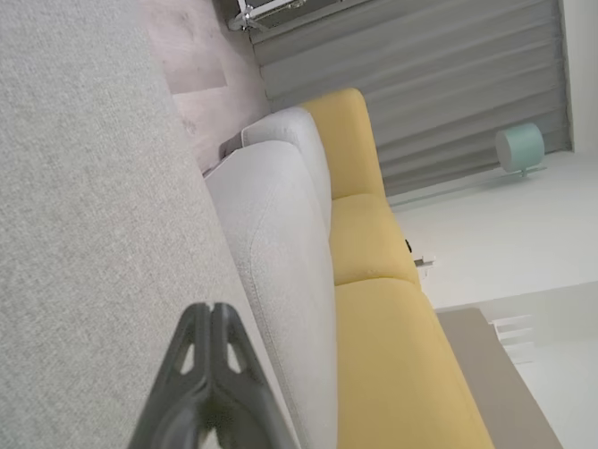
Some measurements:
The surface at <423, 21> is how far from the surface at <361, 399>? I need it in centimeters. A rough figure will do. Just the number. 303
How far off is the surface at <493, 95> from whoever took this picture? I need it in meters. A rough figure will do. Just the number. 3.58
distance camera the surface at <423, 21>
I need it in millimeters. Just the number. 3422
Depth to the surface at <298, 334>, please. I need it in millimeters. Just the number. 719
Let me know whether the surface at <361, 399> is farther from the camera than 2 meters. no
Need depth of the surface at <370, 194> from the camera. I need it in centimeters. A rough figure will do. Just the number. 285
